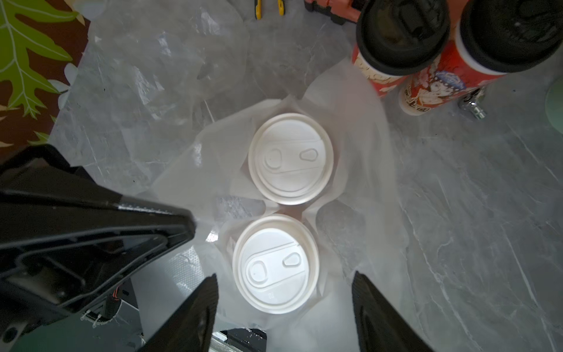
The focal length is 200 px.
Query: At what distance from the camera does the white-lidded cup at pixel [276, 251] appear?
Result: approx. 7.5 inches
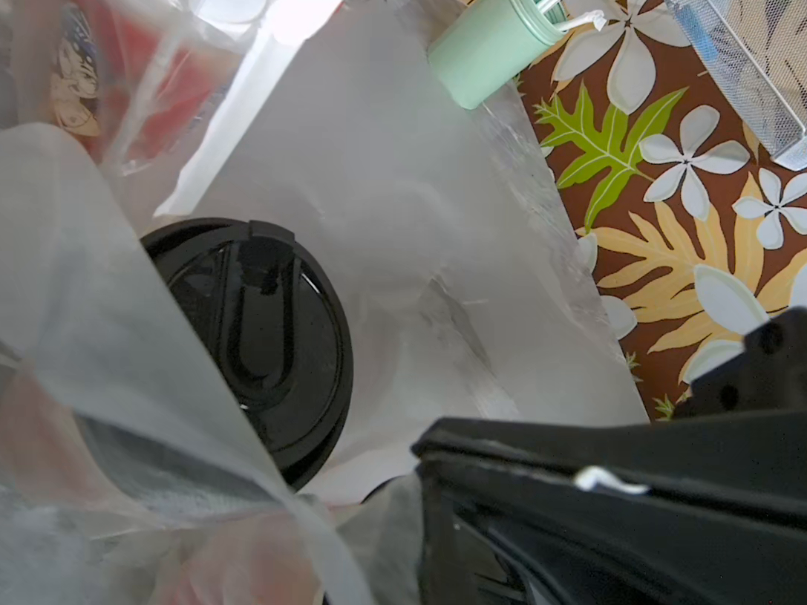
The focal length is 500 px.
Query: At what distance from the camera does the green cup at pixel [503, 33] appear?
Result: approx. 24.0 inches
